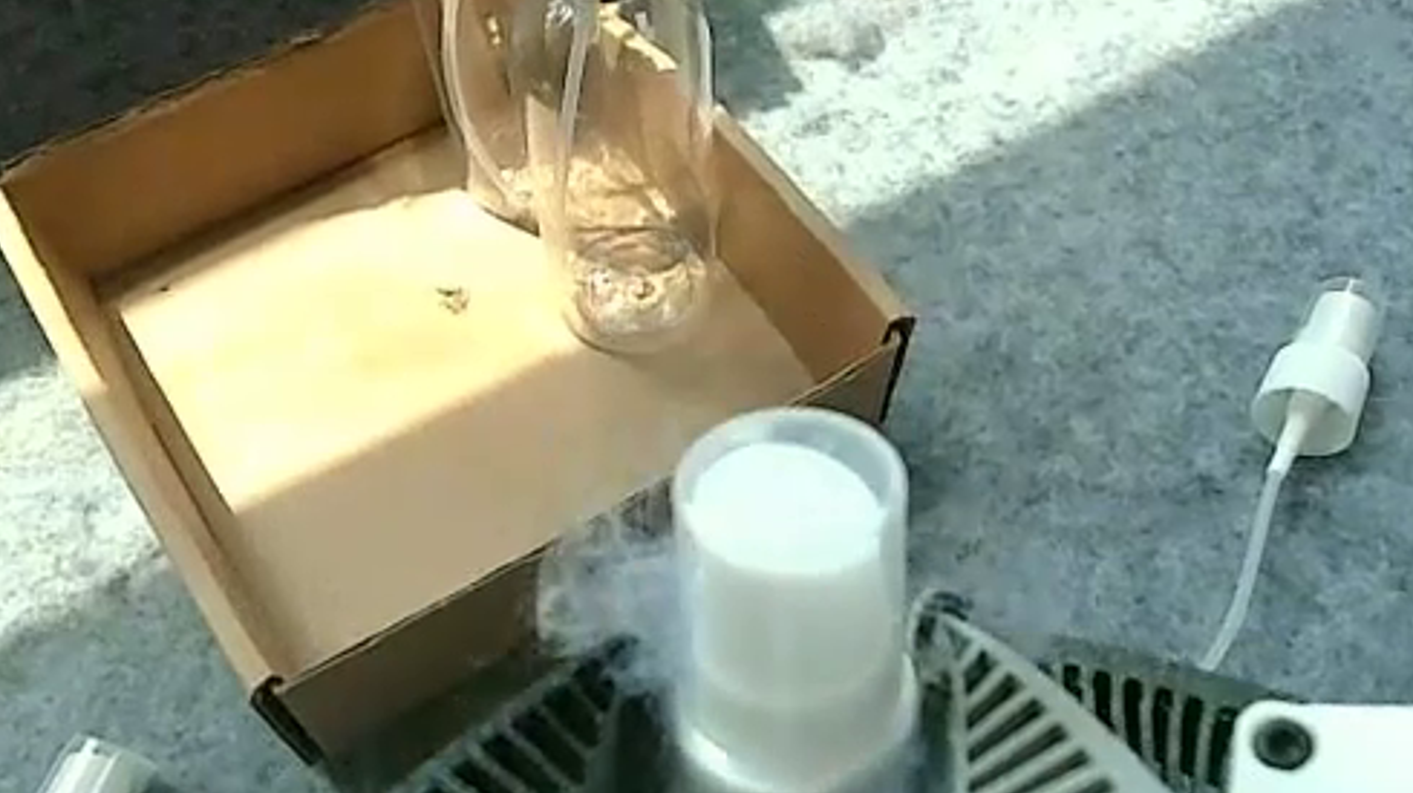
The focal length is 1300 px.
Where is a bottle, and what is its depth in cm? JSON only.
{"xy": [615, 44], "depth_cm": 25.3}
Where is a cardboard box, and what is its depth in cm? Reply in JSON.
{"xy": [344, 399], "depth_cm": 31.3}
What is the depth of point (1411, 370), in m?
0.319
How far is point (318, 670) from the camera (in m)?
0.237
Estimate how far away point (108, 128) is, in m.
0.305
